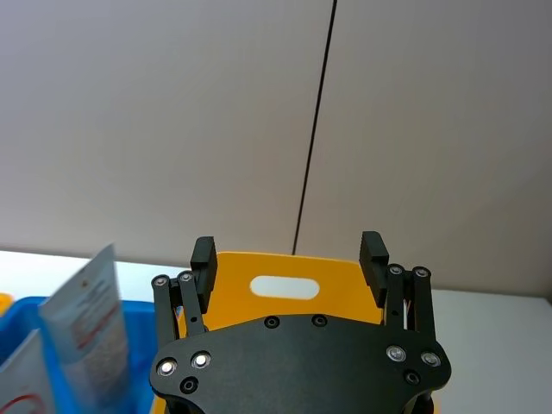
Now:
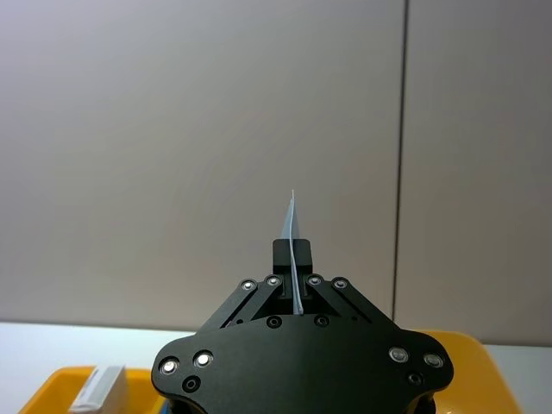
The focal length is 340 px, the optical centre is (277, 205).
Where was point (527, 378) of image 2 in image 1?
hidden
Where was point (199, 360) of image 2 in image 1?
on the gripper
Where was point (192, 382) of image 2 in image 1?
on the gripper
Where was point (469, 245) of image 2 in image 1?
[387, 172]
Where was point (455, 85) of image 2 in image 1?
out of view
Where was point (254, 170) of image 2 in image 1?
[158, 43]
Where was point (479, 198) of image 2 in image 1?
[406, 121]
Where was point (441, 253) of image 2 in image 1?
[358, 178]
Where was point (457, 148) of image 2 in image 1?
[394, 57]
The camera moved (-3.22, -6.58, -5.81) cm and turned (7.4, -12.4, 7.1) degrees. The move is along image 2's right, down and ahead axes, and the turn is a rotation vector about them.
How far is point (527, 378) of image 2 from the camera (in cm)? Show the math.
In image 1: hidden, so can't triangulate
Estimated depth ≈ 46.5 cm
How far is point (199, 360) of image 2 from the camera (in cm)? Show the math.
In image 1: it moves with the camera, so can't triangulate
Estimated depth ≈ 10.5 cm
